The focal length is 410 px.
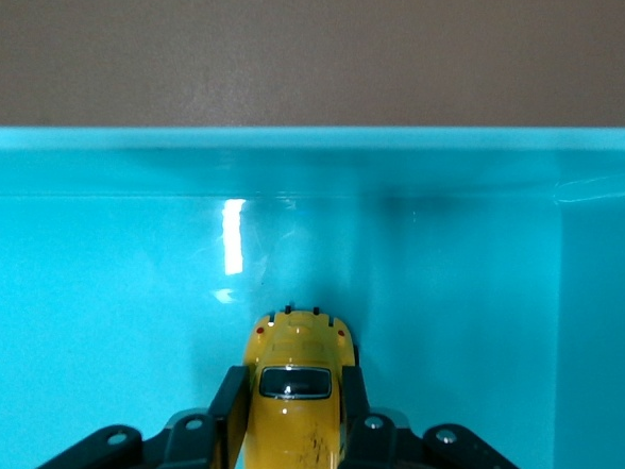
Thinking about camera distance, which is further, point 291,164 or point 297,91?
point 297,91

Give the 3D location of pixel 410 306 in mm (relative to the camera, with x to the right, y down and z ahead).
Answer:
(42, 31, 177)

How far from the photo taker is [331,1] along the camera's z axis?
173mm

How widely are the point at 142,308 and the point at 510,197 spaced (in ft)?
0.54

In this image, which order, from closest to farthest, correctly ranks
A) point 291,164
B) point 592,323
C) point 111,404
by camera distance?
point 291,164 < point 592,323 < point 111,404

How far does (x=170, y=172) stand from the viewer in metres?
0.11

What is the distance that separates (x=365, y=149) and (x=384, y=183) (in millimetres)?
58

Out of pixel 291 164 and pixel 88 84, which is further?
pixel 88 84

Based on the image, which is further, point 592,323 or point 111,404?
point 111,404

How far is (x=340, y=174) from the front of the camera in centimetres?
12.0

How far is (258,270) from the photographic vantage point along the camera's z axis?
17.5 cm

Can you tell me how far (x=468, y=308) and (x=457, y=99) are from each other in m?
0.09

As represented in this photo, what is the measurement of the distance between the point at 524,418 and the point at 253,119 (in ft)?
0.58

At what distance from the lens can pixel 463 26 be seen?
6.81 inches

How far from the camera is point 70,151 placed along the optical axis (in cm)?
8.3

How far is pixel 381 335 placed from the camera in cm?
17.8

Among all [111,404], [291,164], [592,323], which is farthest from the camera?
[111,404]

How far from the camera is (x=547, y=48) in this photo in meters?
0.17

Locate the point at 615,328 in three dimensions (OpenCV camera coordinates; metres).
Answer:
(0.114, 0.035, 0.151)

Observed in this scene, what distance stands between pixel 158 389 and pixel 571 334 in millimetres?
179

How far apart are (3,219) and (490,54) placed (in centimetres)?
21.8

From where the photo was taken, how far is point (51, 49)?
6.90 inches

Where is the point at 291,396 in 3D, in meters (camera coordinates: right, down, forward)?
(-0.007, 0.056, 0.143)
